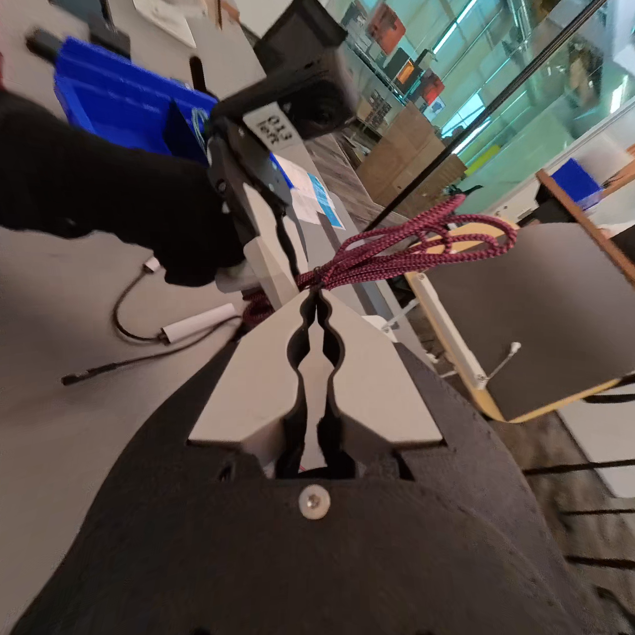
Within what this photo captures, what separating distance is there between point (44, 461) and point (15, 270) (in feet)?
0.629

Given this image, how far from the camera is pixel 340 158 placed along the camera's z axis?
3523 mm

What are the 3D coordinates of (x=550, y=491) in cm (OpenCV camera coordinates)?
(210.0, 157.0, 239.8)

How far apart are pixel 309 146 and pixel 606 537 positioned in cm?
511.3

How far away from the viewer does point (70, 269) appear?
0.984ft

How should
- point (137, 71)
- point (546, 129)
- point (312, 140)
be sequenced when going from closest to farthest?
1. point (137, 71)
2. point (312, 140)
3. point (546, 129)

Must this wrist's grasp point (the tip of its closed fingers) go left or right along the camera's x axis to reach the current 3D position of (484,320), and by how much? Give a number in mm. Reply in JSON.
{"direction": "right", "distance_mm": 280}

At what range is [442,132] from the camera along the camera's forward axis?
469.2cm

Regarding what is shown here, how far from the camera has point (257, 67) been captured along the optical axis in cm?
115.9

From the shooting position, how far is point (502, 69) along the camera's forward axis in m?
4.092

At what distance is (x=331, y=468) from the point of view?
0.361 m

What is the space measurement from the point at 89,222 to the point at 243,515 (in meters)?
0.260

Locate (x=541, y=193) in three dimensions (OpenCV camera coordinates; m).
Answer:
(1.230, -0.677, 1.460)

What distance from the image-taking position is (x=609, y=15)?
2.439 metres

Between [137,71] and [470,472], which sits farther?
[137,71]

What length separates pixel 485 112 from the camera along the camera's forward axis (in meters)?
1.512

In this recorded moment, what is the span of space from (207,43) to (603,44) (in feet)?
13.939

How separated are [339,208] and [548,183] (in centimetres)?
118.7

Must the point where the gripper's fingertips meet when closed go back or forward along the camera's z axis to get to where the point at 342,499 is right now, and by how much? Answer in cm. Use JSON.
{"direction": "back", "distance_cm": 10.2}

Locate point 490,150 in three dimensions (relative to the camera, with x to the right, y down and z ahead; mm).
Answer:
(2795, -2688, 4293)

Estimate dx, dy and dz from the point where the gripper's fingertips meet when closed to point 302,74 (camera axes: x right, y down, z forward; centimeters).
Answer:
(-1.0, -13.9, 1.7)

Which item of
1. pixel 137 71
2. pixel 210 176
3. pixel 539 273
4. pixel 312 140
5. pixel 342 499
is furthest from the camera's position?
pixel 312 140

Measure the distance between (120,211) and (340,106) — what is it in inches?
7.01

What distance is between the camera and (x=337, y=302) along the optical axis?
0.119 metres

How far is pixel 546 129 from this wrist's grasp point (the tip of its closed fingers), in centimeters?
550.9

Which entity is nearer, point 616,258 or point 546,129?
point 616,258

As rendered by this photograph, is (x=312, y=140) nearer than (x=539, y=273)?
No
